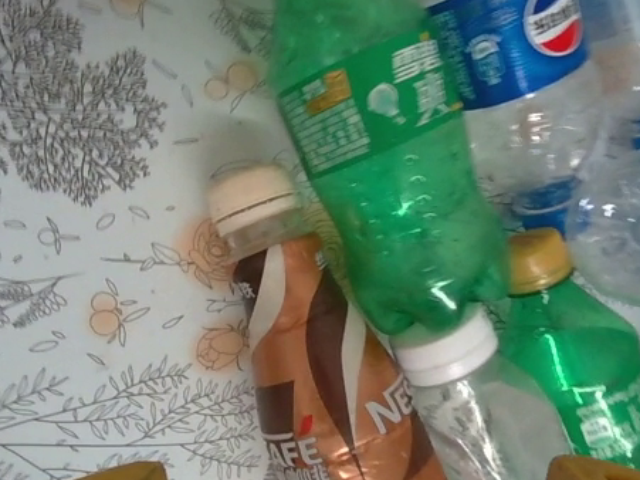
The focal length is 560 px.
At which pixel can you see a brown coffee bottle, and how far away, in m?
[338,436], 0.184 m

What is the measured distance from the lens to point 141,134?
21.2 centimetres

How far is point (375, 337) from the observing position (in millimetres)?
204

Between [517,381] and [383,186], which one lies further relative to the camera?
[517,381]

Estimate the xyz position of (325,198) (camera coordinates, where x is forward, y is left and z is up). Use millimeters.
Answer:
(199, -2, 15)

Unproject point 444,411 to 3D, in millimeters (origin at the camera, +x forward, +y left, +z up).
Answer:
(207, -48, -65)

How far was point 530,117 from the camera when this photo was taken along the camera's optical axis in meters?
0.210

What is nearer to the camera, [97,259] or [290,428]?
[290,428]

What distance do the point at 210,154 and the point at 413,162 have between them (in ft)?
0.267

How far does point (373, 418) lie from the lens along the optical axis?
7.38 inches

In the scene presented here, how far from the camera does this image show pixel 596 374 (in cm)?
21.5

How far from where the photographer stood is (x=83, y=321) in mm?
209

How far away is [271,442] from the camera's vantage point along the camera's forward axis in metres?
0.194

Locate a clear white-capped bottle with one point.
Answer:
[503,436]

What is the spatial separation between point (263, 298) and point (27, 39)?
120mm

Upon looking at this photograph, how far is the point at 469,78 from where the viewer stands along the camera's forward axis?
0.210 meters

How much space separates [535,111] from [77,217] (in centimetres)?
17.3

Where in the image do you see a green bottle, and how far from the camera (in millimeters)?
[379,165], 183 millimeters

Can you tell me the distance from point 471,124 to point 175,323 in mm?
140

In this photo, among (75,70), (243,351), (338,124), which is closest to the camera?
(338,124)
